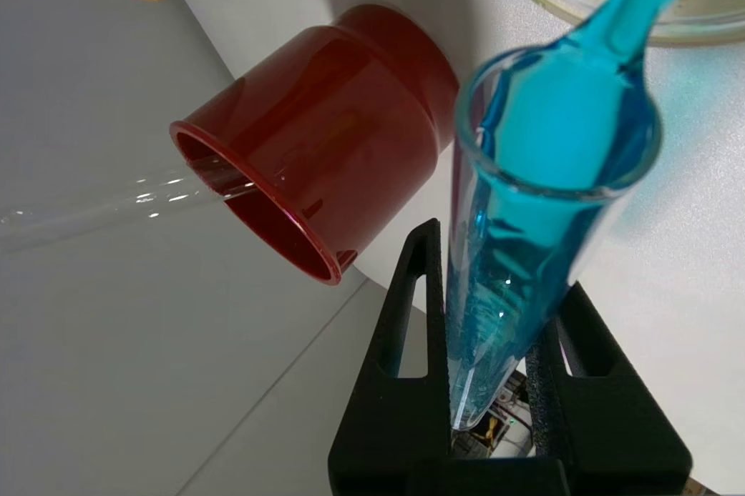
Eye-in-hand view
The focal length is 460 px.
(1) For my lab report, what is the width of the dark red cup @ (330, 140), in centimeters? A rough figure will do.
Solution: 7 centimeters
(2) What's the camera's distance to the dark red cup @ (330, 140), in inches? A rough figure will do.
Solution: 6 inches
